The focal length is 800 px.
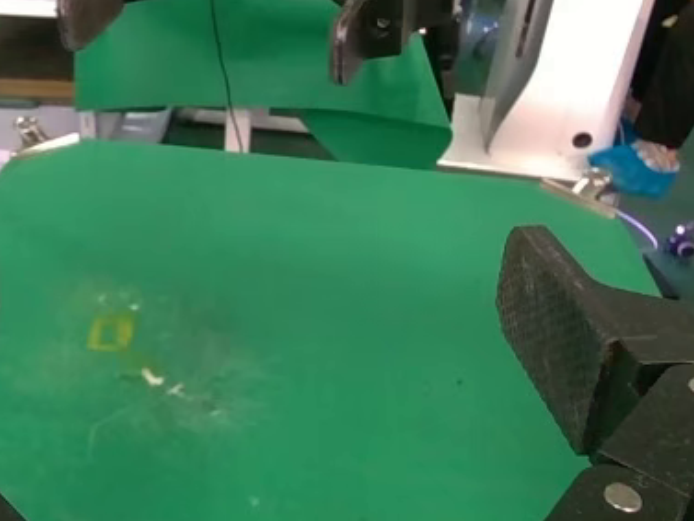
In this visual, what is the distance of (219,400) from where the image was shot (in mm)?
556

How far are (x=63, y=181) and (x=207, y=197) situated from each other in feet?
0.46

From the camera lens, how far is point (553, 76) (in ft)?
6.53

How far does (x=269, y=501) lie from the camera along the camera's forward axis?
501mm

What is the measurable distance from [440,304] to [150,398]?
25.7 centimetres

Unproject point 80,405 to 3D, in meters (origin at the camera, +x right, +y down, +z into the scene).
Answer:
(-0.180, 0.099, 0.527)

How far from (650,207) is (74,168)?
208.3cm

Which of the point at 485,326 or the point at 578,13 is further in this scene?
the point at 578,13

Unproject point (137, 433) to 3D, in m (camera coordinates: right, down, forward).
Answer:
(-0.138, 0.114, 0.519)

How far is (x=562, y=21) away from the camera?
1.91 m

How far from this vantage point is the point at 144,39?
1.32 m

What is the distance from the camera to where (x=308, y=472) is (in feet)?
1.72

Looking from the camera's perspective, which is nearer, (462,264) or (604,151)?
(462,264)

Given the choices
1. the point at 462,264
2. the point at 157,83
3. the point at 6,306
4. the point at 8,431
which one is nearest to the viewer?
the point at 8,431

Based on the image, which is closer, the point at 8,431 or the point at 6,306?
the point at 8,431

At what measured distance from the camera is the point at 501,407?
60.3 cm

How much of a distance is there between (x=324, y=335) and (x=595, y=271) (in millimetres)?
272

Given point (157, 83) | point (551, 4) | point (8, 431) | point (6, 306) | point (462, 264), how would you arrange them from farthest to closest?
point (551, 4), point (157, 83), point (462, 264), point (6, 306), point (8, 431)

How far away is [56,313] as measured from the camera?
59.1cm

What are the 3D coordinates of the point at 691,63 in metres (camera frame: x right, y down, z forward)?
(0.745, -0.441, 1.917)

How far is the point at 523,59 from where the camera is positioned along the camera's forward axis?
78.40 inches

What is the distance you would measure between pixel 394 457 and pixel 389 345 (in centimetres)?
10.6

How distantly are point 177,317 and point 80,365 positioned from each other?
88 millimetres
